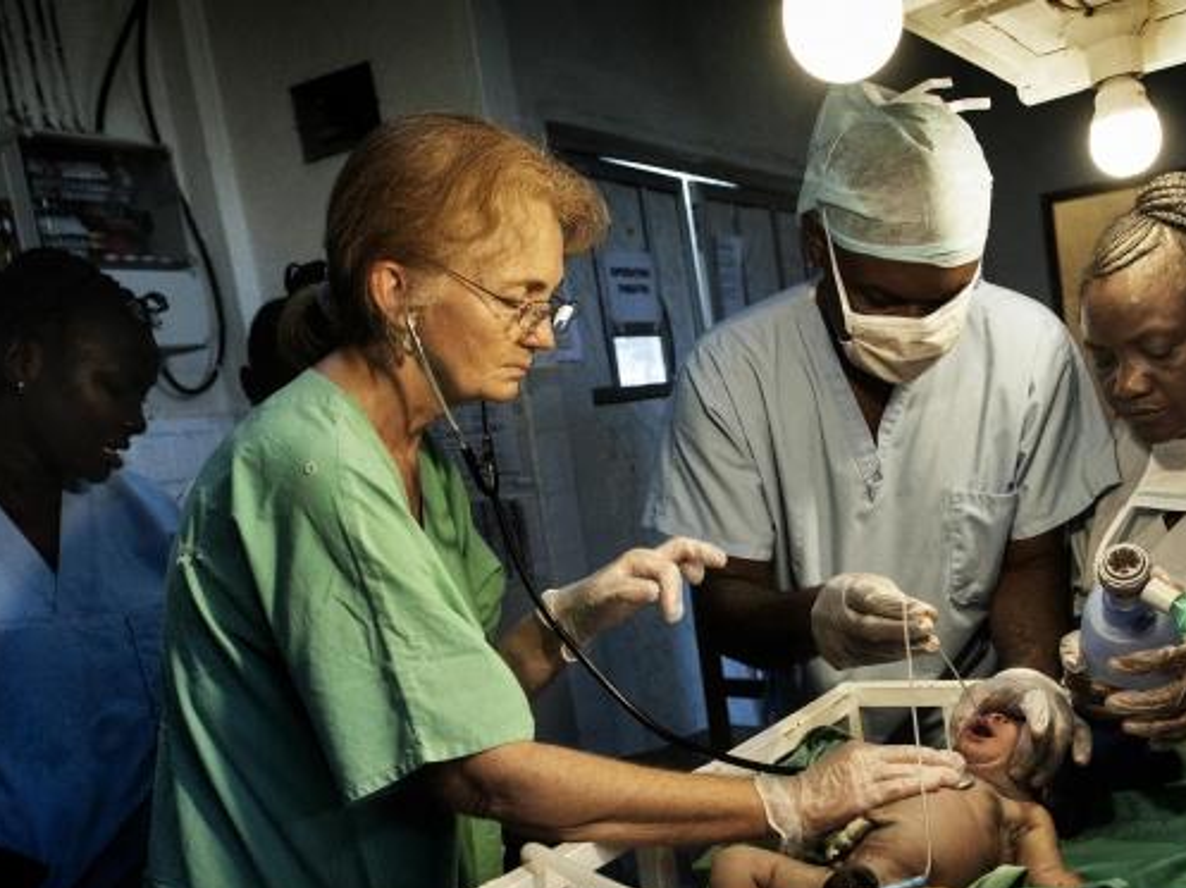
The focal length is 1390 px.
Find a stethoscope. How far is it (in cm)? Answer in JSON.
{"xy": [490, 490], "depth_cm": 112.5}
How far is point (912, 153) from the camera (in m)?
1.406
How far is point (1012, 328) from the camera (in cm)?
159.1
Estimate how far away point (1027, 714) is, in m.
1.336
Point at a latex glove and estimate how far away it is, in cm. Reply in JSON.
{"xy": [850, 786], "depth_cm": 109.4}
